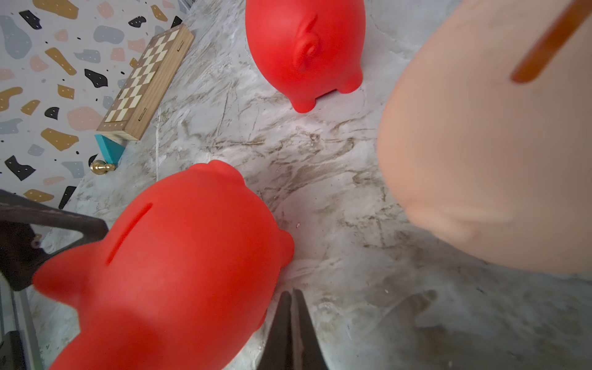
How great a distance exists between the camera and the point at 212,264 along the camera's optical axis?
94 mm

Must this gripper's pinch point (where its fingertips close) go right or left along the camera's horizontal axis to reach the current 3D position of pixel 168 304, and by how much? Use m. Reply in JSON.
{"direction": "left", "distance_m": 0.051}

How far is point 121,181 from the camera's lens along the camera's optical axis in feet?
1.14

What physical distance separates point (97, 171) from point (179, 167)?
21.7cm

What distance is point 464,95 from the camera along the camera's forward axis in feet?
0.20

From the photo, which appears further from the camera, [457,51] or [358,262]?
[358,262]

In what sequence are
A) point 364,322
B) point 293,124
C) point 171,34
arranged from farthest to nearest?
1. point 171,34
2. point 293,124
3. point 364,322

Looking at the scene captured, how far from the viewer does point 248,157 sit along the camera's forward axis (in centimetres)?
23.1

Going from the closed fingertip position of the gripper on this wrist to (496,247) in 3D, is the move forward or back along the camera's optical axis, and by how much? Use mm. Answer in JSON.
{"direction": "back", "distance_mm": 28}

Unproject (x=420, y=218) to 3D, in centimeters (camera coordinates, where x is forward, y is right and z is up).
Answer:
(7.7, 4.8, -1.2)

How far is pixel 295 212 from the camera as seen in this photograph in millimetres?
180

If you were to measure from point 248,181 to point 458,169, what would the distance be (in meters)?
0.18

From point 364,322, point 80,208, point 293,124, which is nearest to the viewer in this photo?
point 364,322

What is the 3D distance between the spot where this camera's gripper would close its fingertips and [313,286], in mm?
61

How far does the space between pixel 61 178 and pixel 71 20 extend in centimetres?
31.9

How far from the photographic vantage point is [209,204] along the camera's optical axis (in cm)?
10.5

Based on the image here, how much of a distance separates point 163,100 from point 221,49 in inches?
5.64

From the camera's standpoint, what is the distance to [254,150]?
23.2 cm

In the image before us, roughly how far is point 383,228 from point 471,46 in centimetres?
10.6

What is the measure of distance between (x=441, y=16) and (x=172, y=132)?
362mm

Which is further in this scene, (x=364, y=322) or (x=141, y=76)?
(x=141, y=76)

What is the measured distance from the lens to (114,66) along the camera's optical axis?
507 mm

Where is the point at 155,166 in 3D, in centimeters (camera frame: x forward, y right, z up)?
(31.4, -20.6, 2.4)

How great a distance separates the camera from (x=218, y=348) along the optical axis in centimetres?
9.5

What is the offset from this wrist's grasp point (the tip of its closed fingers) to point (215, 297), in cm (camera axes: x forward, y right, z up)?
(-0.3, -3.5, 0.3)

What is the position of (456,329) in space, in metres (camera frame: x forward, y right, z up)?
(0.110, 0.088, -0.072)
